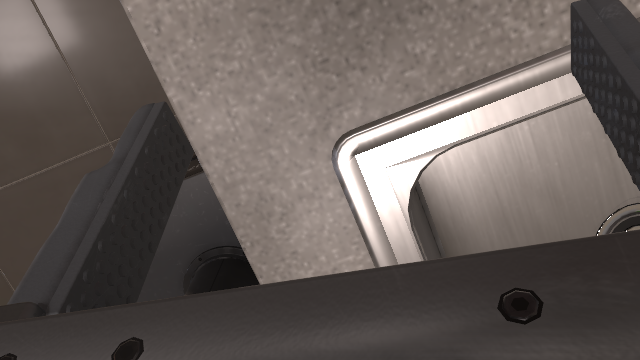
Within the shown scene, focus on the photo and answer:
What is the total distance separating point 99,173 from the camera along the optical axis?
136 mm

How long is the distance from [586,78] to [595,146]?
0.481 metres

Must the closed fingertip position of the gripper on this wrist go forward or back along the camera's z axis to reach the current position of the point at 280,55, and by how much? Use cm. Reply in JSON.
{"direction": "forward", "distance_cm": 22.0}

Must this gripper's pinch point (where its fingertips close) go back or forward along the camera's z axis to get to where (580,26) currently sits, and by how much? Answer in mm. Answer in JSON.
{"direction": "back", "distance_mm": 26}

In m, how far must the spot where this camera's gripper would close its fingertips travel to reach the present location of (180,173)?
0.058

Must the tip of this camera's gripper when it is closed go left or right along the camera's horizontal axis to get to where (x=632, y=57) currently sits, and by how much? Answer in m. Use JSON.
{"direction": "right", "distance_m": 0.051}

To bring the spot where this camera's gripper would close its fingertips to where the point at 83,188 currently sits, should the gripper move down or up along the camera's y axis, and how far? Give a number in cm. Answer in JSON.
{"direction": "down", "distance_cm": 2.9}

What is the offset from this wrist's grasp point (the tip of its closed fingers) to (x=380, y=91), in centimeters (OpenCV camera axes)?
(3.1, -3.5, 22.6)

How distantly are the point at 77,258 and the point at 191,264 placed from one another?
102.1 cm

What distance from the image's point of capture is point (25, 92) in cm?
131.1

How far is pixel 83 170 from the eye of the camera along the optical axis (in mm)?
1370

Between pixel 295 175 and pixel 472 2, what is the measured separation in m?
0.170

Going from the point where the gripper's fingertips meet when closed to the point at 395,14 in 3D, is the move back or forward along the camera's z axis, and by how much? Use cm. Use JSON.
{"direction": "forward", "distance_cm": 20.9}

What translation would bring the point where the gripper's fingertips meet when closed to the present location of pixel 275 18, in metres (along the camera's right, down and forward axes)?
(-0.041, -0.082, 0.212)

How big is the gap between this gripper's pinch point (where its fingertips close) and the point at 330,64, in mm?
227

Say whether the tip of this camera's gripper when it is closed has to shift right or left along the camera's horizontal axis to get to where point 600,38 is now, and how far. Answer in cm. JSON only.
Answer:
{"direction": "right", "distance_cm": 5.0}

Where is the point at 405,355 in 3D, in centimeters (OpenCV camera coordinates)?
(1.0, 2.0, 6.0)

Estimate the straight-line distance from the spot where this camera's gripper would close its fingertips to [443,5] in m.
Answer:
0.236

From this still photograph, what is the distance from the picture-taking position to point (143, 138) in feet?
0.475

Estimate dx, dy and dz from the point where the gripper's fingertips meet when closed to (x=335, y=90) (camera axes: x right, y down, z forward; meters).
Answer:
(0.000, -0.036, 0.226)
